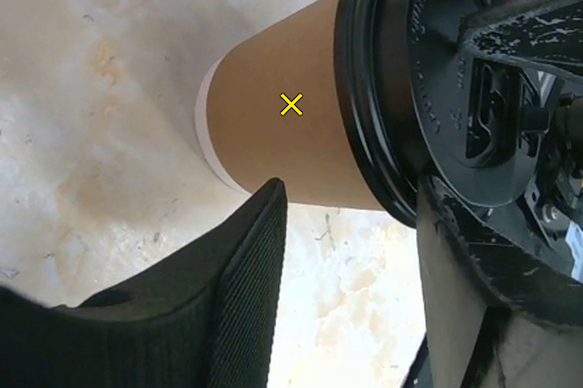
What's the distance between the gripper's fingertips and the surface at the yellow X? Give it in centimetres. 3.1 cm
